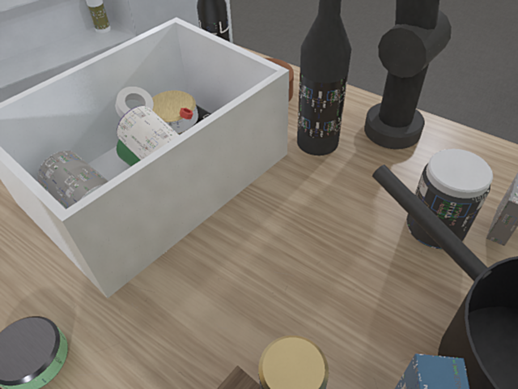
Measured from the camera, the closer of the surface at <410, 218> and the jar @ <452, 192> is the jar @ <452, 192>.
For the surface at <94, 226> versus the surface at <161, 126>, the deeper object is the surface at <161, 126>.
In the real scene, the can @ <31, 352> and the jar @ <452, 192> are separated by 54.6cm, point to point.
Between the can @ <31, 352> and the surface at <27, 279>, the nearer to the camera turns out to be the can @ <31, 352>.
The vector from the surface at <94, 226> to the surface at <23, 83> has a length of 158.3cm.
